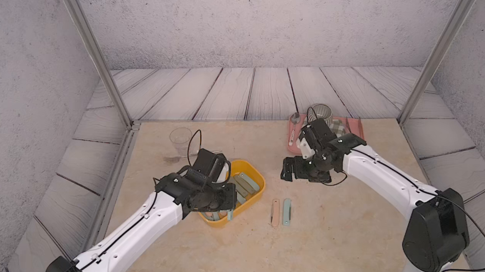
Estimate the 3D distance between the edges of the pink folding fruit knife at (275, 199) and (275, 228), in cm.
9.7
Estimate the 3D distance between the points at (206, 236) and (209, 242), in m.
0.022
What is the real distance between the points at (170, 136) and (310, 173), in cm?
55.6
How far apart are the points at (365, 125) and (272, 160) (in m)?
0.438
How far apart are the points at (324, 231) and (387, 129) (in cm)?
56.2
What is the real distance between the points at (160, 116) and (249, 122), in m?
0.386
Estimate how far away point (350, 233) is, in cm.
91.7
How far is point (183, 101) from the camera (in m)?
1.199
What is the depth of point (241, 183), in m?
1.030
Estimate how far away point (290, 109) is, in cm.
123.4
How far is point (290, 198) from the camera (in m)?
0.994
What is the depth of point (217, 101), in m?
1.195
